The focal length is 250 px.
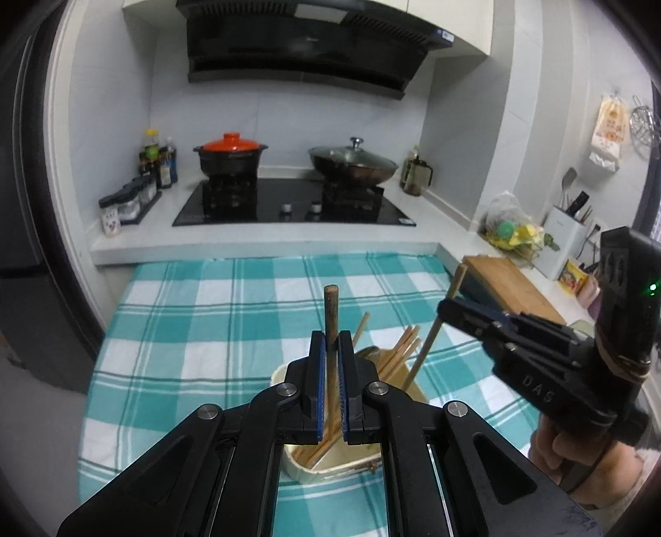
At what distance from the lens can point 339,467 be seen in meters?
0.18

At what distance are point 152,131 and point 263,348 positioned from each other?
92.4 cm

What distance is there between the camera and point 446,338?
0.49 metres

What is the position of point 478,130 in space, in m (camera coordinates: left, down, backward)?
(-0.565, -0.538, -0.729)

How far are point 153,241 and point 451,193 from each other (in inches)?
42.07

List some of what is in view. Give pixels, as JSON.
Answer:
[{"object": "dark chopstick", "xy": [331, 314]}]

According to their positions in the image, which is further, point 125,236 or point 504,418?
point 125,236

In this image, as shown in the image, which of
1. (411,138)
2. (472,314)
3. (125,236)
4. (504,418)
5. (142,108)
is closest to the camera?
(472,314)

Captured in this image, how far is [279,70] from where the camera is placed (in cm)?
70.8

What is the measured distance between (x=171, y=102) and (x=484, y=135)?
1.24 metres

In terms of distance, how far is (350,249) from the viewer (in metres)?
0.68

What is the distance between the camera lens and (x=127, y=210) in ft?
1.82

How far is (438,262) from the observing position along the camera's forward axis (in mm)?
734

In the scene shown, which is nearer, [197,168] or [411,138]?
[197,168]

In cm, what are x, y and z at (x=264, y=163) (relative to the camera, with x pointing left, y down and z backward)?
(27.9, -48.1, -101.7)

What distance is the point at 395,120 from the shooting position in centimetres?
101.5

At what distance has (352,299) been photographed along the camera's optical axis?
55.9 centimetres

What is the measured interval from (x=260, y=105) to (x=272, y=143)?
0.18m
